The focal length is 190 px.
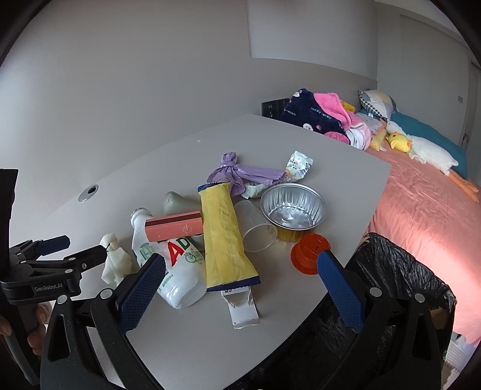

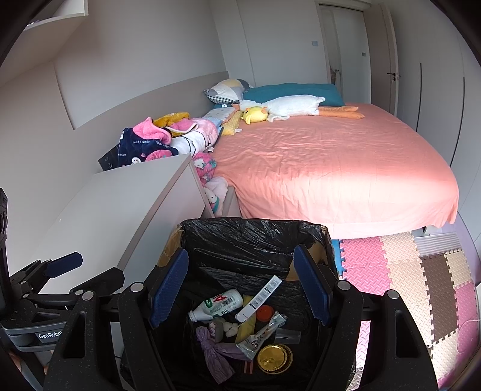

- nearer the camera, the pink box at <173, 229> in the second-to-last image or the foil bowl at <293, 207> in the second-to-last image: The pink box
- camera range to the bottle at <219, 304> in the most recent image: 39.8 centimetres
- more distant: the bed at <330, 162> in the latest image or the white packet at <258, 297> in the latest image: The bed
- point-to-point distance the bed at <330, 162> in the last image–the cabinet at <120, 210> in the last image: 86.9 centimetres
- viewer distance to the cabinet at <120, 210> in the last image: 33.4 centimetres
